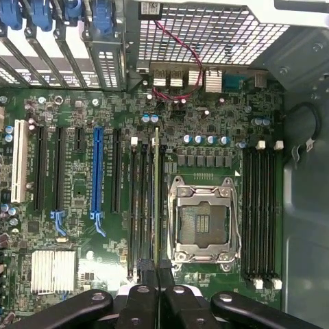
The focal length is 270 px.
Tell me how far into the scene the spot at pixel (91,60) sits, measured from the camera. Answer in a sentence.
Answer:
In this image, the depth of the spot at pixel (91,60) is roughly 8.6 in.
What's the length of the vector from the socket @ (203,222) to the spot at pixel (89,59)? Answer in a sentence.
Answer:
The segment joining the socket @ (203,222) and the spot at pixel (89,59) has a length of 7.8 in.
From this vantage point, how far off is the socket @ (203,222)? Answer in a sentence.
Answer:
The z-distance from the camera to the socket @ (203,222) is 11.7 in.
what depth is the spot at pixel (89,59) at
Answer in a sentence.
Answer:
The spot at pixel (89,59) has a depth from the camera of 8.5 in.
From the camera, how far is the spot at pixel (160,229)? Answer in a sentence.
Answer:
The distance between the lens and the spot at pixel (160,229) is 11.5 in.
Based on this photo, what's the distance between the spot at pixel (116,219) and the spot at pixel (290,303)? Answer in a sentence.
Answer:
The actual distance between the spot at pixel (116,219) and the spot at pixel (290,303) is close to 8.1 in.
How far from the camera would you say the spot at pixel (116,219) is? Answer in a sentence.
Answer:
The spot at pixel (116,219) lies at roughly 11.4 in from the camera.
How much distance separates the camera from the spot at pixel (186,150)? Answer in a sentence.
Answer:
As far as I can tell, the spot at pixel (186,150) is 11.9 in from the camera.
